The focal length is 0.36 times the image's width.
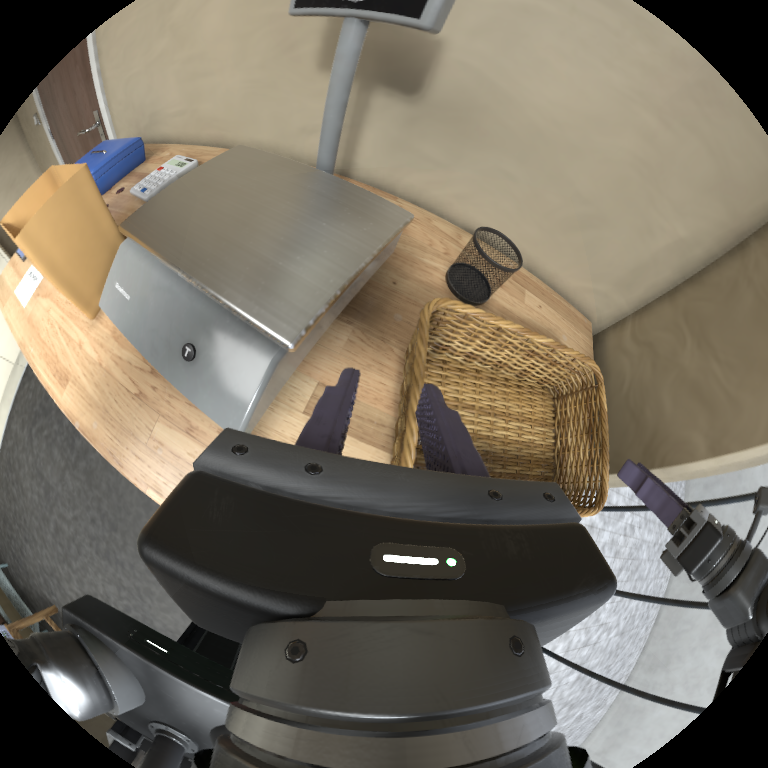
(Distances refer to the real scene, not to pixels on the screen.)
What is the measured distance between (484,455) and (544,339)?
0.16 m

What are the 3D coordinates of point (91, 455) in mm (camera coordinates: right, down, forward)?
(-1494, 365, 798)

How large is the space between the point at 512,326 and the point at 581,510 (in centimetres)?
23.3

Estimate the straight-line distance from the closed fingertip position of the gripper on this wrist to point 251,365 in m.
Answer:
0.12

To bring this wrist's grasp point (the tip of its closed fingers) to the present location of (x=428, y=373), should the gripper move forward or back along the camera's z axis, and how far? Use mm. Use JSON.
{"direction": "forward", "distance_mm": 155}

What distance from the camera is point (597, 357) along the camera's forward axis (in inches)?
19.69

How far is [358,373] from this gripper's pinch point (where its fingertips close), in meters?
0.03

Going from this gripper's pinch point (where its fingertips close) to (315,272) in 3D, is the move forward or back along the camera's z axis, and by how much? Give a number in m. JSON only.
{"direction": "forward", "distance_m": 0.046}

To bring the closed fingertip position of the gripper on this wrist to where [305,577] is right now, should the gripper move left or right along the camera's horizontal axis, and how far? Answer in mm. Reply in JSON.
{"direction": "left", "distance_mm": 16}

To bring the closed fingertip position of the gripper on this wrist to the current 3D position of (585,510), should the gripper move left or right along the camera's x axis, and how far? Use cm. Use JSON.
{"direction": "right", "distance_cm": 23.4}

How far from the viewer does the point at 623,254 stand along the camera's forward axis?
332 millimetres

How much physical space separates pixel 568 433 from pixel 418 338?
28.8 cm

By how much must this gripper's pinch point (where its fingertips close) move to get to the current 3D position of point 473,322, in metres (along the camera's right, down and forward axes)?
(0.096, -0.074, 0.105)

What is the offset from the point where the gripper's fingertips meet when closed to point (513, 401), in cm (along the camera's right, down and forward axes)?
(18.3, 1.9, 18.0)

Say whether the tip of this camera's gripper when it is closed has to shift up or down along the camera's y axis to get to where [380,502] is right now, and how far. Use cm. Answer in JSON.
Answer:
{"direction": "down", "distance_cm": 2.2}

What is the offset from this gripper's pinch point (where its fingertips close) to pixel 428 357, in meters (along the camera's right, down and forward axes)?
(0.053, -0.039, 0.161)

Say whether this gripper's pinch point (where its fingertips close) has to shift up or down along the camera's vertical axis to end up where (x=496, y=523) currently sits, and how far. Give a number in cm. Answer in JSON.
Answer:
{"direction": "down", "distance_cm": 2.9}

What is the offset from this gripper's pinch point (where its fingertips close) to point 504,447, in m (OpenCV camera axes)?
(0.158, 0.079, 0.152)

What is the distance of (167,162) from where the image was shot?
33.6 centimetres

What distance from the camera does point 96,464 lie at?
79.8 cm
